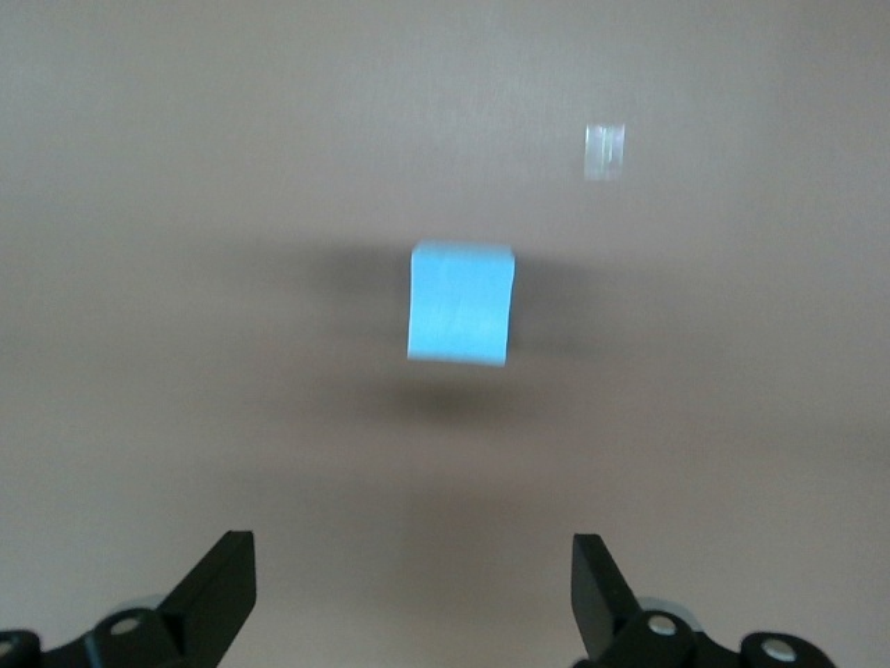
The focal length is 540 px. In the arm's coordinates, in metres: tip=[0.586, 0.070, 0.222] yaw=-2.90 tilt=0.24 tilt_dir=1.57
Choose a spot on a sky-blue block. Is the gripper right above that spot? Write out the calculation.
Sky-blue block: pixel (462, 281)
Where the gripper would land: (451, 330)
Error right in the image ~ 0.011 m
Error up in the image ~ 0.048 m
Image right, in the arm's axes = (cos(yaw), sin(yaw)) = (cos(-2.90), sin(-2.90)) = (-0.971, -0.239)
Image up, in the arm's axes = (-sin(yaw), cos(yaw)) = (0.239, -0.971)
Move = error right * image right + error up * image up = 0.011 * (-0.971, -0.239) + 0.048 * (0.239, -0.971) = (0.001, -0.049) m
Goal = tip + move = (0.586, 0.070) + (0.001, -0.049) = (0.587, 0.021) m
Distance to move = sqrt(0.001**2 + (-0.049)**2) = 0.049 m
Lined up (within 0.02 m)? 0.049 >= 0.02, so no
